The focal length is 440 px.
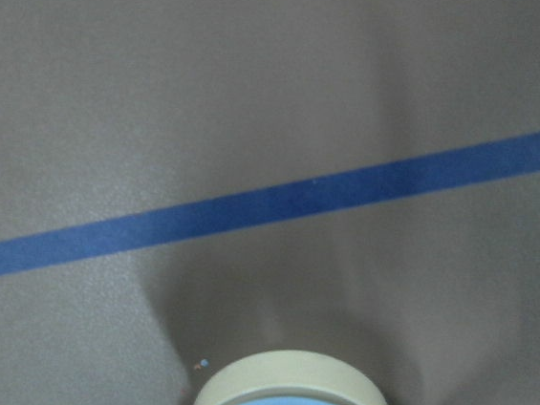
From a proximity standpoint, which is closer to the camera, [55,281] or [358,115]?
[358,115]

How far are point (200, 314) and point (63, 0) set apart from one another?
0.325ft

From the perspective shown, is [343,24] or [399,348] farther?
[399,348]

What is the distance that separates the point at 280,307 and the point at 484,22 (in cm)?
9.9

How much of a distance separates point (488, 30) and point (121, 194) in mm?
108

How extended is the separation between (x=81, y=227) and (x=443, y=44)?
0.374 ft

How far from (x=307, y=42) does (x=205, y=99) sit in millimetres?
30

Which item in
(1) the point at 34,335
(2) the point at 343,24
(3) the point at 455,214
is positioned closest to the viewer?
(2) the point at 343,24

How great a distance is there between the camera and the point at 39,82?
0.386ft

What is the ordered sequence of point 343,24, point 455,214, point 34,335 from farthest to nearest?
point 34,335, point 455,214, point 343,24

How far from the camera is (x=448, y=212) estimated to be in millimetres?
129

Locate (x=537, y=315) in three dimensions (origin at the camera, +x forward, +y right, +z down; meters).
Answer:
(0.142, 0.086, 0.037)

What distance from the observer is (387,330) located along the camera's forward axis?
0.15 m

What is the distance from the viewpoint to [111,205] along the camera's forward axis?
132mm

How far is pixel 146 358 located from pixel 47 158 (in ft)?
0.25

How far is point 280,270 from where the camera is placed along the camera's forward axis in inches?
5.48

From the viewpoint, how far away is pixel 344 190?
0.418 feet

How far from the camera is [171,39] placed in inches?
4.41

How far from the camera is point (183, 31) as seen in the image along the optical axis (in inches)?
4.37

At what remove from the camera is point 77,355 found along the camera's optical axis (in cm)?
15.6

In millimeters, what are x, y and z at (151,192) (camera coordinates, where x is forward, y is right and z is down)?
(129, -34, -3)

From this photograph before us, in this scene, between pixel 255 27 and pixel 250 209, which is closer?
pixel 255 27

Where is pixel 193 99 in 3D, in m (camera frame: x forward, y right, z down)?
(0.118, -0.020, -0.027)
